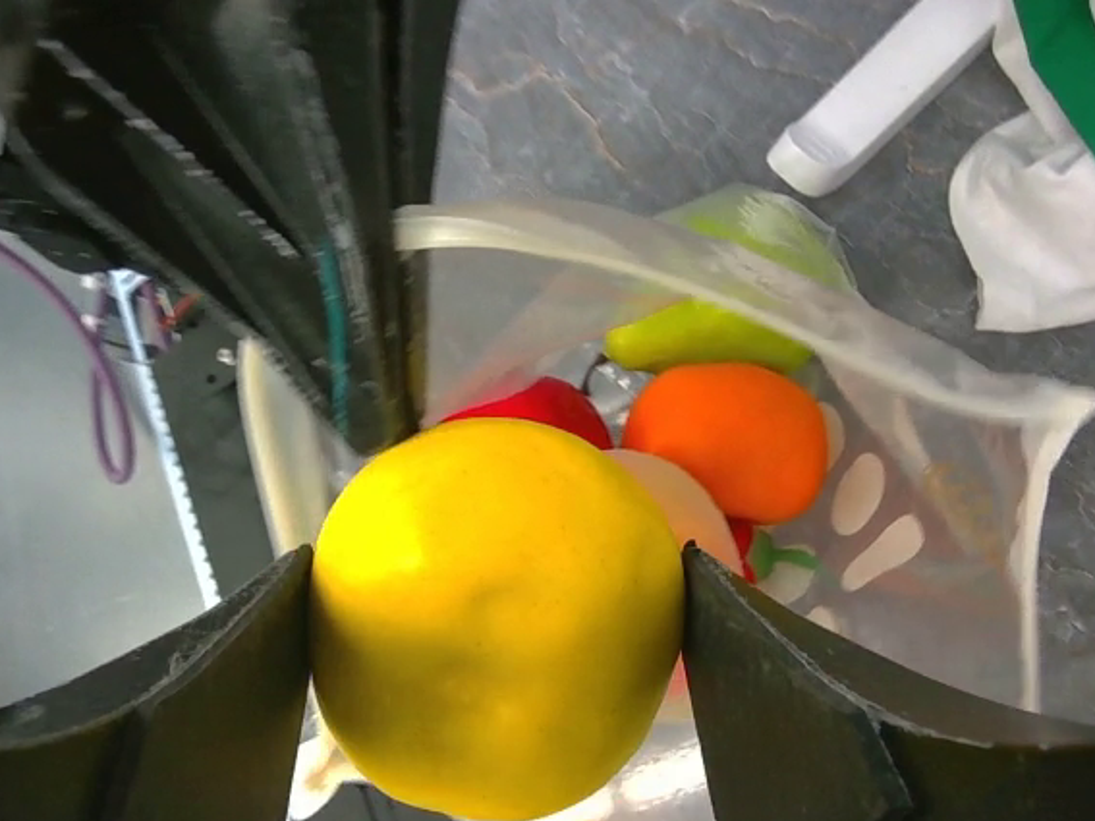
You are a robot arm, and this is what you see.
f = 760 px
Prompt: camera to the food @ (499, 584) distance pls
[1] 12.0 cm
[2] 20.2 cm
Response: [1]

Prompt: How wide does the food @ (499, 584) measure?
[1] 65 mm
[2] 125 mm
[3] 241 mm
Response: [1]

